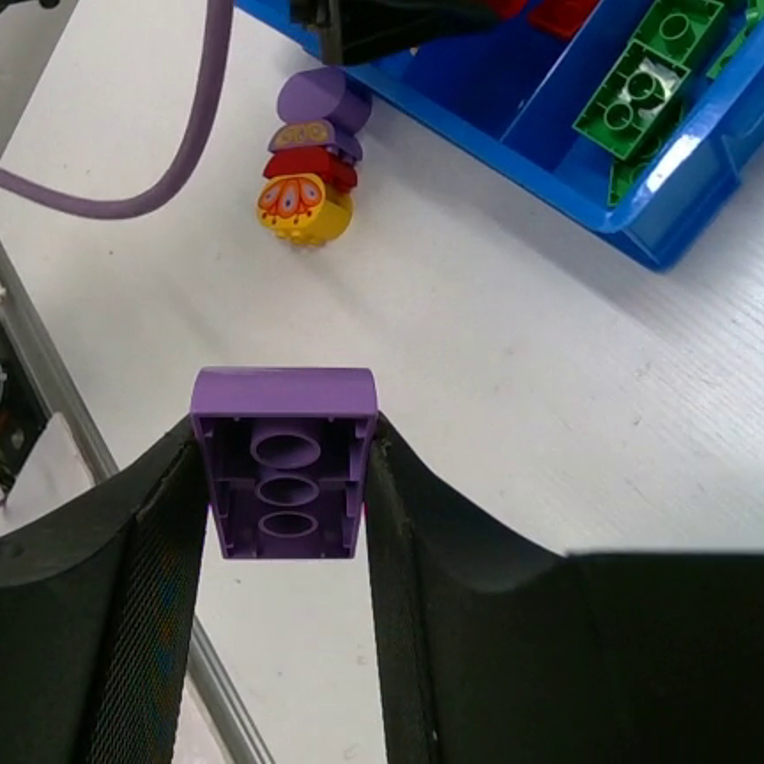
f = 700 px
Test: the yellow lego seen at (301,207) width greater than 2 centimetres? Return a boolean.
true
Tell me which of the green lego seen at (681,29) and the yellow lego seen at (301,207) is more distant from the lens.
the yellow lego
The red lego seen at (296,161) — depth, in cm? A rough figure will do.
48 centimetres
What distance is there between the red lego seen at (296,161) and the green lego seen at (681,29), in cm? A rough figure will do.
24 centimetres
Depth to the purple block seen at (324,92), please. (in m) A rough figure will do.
0.48 metres
